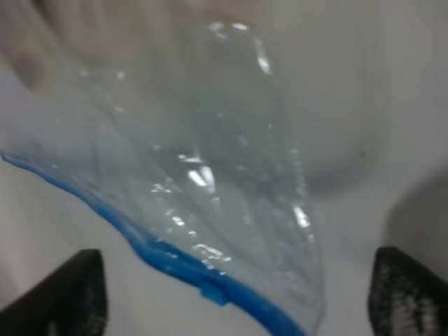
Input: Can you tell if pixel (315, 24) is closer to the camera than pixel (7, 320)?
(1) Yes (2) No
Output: 2
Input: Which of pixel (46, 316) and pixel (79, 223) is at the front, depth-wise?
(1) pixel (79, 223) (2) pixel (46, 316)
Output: 2
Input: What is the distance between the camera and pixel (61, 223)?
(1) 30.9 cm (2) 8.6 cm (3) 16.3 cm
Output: 1
